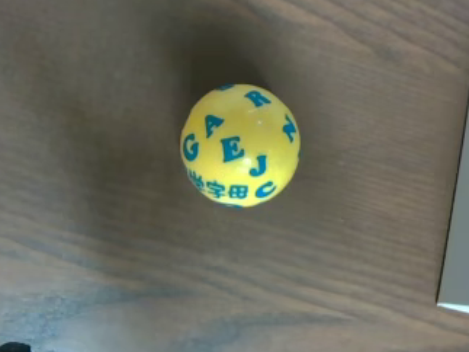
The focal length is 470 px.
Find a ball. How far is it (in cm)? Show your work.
Pixel: (240, 136)
Edges: (240, 85), (240, 205)
Apparent span = 205 - 85 = 120 px
Actual span ≈ 6.2 cm
Depth = focal length * actual span / apparent span = 470 * 6.2 / 120 = 24.3 cm
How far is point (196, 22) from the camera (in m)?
0.301
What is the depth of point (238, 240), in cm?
28.9
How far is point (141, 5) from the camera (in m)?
0.293
